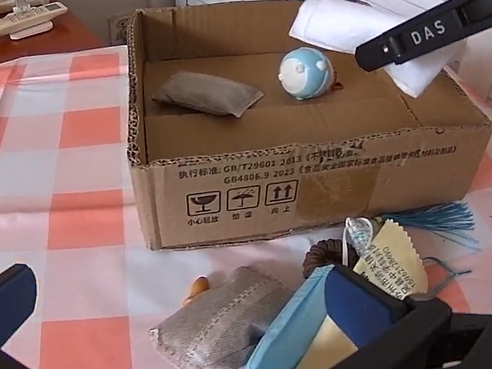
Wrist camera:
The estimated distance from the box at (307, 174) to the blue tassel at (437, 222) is thirteen centimetres.
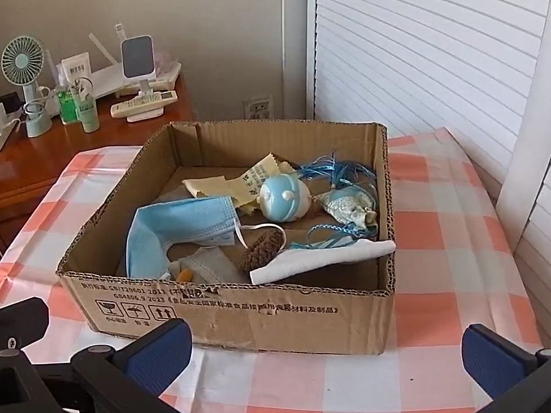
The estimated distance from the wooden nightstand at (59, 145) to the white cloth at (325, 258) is sixty-seven centimetres.
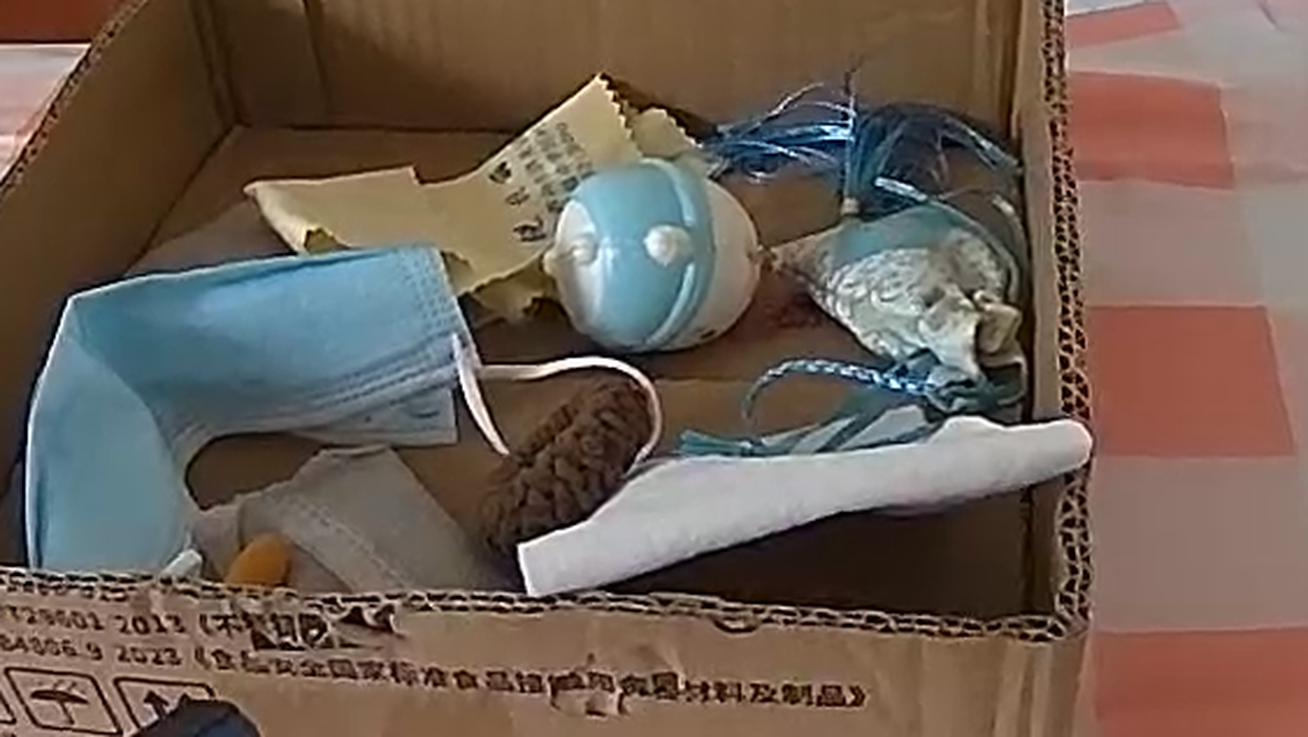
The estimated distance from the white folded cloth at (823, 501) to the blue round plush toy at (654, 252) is thirteen centimetres.
